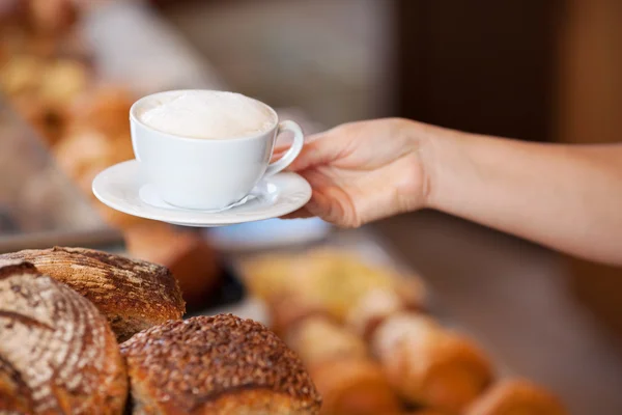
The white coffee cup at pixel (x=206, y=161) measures 11.0cm across.
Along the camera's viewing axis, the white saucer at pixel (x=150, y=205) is 82.2cm out.
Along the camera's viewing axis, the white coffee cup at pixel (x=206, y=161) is 81.7cm out.
